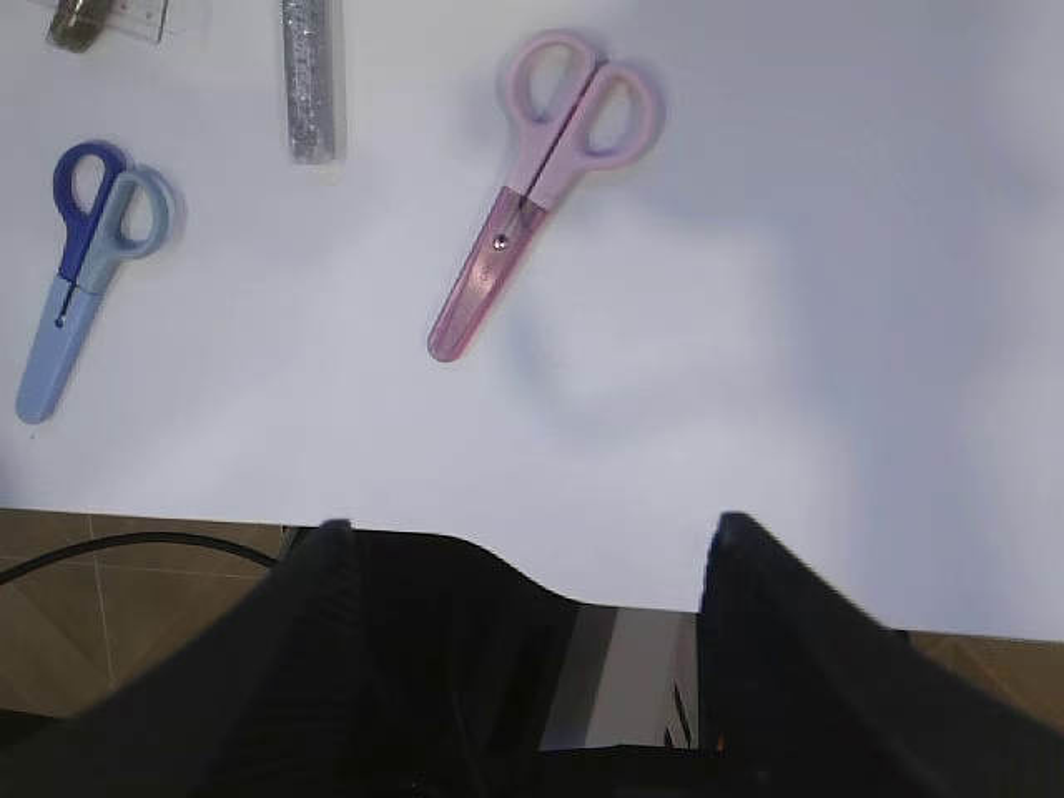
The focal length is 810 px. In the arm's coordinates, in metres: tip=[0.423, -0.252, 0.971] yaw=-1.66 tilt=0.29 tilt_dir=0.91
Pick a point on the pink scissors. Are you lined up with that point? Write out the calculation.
Pink scissors: pixel (541, 185)
Going straight down, the gripper lands at: (639, 308)
Error right in the picture ≈ -0.035 m
Error up in the picture ≈ 0.042 m
Picture right, in the arm's axes = (cos(yaw), sin(yaw)) = (cos(-1.66), sin(-1.66)) = (-0.089, -0.996)
Picture up, in the arm's axes = (-sin(yaw), cos(yaw)) = (0.996, -0.089)
Move = error right × picture right + error up × picture up = -0.035 × (-0.089, -0.996) + 0.042 × (0.996, -0.089) = (0.045, 0.031) m
Goal = tip + move = (0.423, -0.252) + (0.045, 0.031) = (0.468, -0.221) m
Distance to move = √(0.045² + 0.031²) = 0.055 m
Lined up (within 0.02 m)? 0.055 ≥ 0.02, so no
